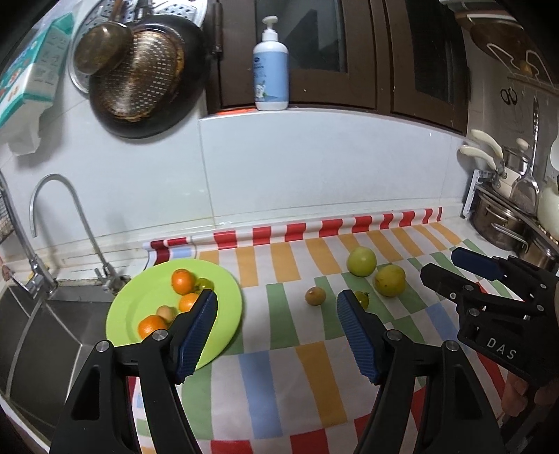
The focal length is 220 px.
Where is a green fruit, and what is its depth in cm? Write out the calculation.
Position in the image: (362, 261)
Opposite edges: (355, 275), (368, 248)
Apparent span = √((368 − 355)² + (275 − 248)²) = 30 px
Actual span ≈ 4.8 cm
Depth = focal length × actual span ÷ apparent span = 220 × 4.8 ÷ 30 = 35.2 cm
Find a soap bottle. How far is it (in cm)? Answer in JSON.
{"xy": [270, 56], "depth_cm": 26.0}
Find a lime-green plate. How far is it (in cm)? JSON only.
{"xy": [150, 290], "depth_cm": 30.9}
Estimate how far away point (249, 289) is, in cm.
32.4
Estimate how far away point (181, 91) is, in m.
0.240
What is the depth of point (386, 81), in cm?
34.9
